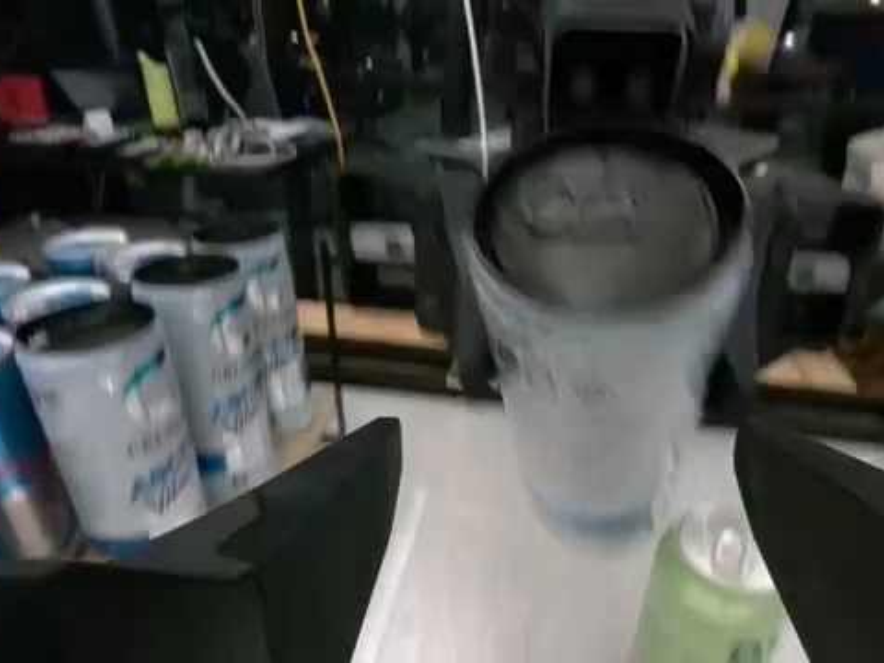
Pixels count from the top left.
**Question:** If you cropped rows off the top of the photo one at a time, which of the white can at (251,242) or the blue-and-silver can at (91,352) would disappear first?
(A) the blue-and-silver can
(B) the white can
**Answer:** (B) the white can

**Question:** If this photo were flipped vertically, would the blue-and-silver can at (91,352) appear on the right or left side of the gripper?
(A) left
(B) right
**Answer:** (A) left

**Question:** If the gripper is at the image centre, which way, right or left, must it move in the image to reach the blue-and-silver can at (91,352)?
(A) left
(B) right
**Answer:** (A) left

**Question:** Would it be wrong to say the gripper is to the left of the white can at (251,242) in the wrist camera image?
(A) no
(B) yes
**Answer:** (B) yes

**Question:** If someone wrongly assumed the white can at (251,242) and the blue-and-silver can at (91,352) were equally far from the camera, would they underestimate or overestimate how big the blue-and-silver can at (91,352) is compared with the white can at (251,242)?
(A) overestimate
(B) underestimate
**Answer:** (A) overestimate

